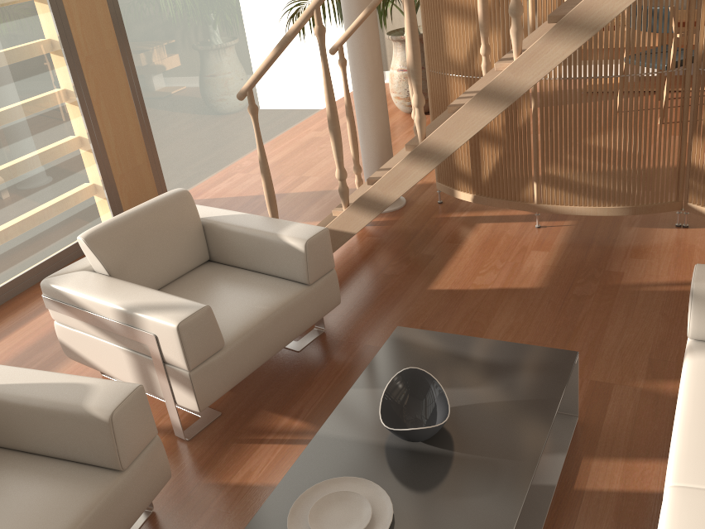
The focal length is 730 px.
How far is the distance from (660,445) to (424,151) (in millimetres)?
1448

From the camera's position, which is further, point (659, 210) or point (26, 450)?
point (659, 210)

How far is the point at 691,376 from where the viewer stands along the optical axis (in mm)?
2263

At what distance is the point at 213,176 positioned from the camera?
231 inches

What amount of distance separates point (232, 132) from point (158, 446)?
409cm

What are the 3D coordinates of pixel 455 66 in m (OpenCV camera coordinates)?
(0.58, -1.12, 4.13)

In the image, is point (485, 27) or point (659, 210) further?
point (659, 210)

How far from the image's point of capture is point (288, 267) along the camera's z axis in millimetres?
3177

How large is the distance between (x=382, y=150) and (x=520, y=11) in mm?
1985

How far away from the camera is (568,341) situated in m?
3.18

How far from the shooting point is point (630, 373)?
2922 mm

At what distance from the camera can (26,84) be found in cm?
427

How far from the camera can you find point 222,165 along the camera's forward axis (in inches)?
236

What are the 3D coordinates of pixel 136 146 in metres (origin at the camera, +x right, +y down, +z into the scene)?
(-1.51, -0.82, 5.10)

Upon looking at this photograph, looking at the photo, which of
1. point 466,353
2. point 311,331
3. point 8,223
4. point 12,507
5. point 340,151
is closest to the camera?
point 12,507

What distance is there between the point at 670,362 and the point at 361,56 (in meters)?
2.46

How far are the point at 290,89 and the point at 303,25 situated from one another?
3.77 m

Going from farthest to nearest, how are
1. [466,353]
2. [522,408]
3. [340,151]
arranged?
[340,151]
[466,353]
[522,408]

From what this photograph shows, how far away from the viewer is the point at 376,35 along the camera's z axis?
170 inches

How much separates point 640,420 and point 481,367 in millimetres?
634

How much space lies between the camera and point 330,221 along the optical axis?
152 inches

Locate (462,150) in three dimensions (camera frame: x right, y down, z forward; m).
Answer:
(0.65, -0.68, 4.35)

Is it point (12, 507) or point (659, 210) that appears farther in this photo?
point (659, 210)
